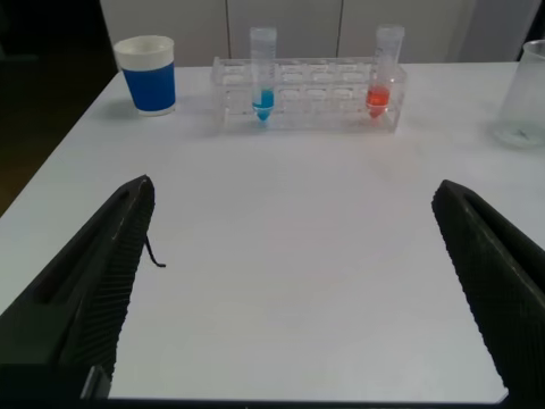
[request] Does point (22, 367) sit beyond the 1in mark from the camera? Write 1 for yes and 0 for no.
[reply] 1
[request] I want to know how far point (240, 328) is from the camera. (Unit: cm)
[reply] 27.1cm
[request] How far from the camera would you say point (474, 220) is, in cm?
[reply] 9.5cm
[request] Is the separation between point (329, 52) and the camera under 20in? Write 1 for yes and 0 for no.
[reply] 0
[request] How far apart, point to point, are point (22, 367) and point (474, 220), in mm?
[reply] 103mm
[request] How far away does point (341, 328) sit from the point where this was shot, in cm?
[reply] 27.2cm
